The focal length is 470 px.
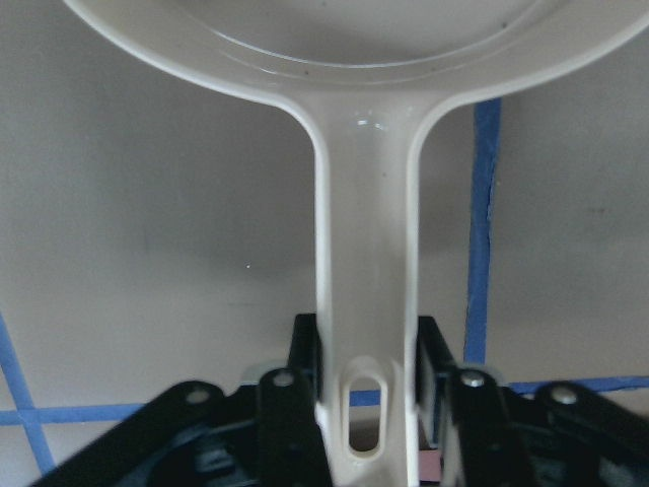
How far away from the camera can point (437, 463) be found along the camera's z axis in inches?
7.05

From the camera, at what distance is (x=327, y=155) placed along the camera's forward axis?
14.0 cm

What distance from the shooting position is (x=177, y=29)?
0.15 m

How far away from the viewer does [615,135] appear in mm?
203

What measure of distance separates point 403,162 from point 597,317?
14.5 cm

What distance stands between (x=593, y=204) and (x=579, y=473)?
0.14 m

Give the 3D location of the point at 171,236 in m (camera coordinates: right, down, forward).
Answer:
(-0.070, -0.002, 0.209)

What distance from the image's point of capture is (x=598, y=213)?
0.21 meters

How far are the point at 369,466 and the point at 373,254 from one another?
69mm

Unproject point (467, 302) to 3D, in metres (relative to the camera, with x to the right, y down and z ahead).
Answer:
(0.065, 0.028, 0.219)

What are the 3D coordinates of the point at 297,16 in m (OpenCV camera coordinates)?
(-0.011, -0.080, 0.167)

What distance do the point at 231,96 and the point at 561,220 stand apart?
15.5 cm

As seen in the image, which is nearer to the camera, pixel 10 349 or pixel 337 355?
pixel 337 355

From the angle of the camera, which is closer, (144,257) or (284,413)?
(284,413)

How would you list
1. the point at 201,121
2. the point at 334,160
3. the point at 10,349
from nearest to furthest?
the point at 334,160, the point at 201,121, the point at 10,349

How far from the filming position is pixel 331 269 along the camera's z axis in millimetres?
144

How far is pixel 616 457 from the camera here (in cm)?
9.1

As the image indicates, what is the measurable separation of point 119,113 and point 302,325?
0.12 meters

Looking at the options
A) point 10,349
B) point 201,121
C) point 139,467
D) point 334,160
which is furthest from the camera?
point 10,349

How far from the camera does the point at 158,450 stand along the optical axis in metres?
0.09

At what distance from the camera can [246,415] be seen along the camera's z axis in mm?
103

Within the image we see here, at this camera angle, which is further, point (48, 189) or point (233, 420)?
point (48, 189)

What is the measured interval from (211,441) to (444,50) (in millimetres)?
146
